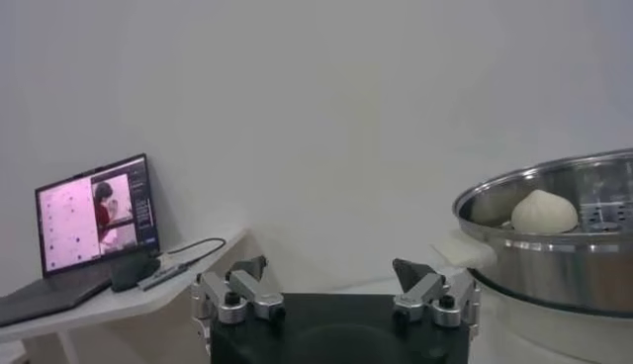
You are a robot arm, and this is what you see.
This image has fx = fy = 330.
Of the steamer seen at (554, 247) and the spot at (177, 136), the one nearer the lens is the steamer seen at (554, 247).
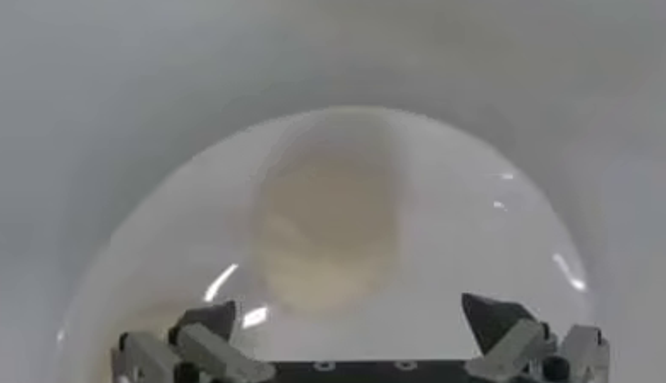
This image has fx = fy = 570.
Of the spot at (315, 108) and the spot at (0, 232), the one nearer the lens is the spot at (0, 232).
